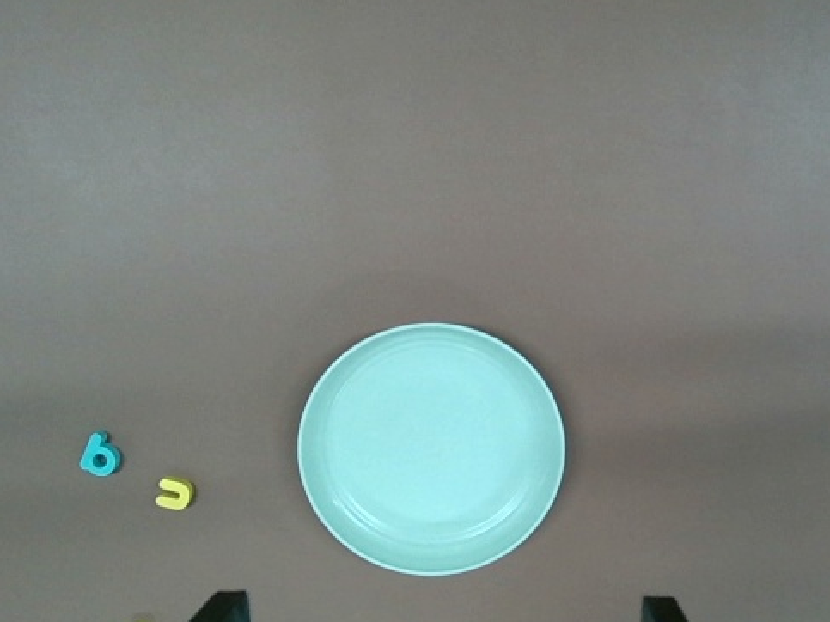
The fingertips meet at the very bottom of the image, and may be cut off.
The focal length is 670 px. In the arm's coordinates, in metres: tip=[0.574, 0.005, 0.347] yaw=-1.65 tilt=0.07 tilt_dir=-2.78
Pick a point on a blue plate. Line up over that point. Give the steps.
Blue plate: pixel (432, 435)
Spot straight below the gripper: (461, 364)
Offset right in the image: about -0.025 m
Offset up in the image: about -0.056 m
Image right, in the arm's axes = (cos(yaw), sin(yaw)) = (cos(-1.65), sin(-1.65)) = (-0.079, -0.997)
Image up, in the arm's axes = (-sin(yaw), cos(yaw)) = (0.997, -0.079)
Move = offset right * image right + offset up * image up = -0.025 * (-0.079, -0.997) + (-0.056) * (0.997, -0.079) = (-0.054, 0.029) m
New position = tip + move = (0.574, 0.005) + (-0.054, 0.029) = (0.520, 0.034) m
Distance to move = sqrt((-0.054)^2 + 0.029^2) = 0.061 m
Lined up already (within 0.02 m)? 0.061 >= 0.02, so no
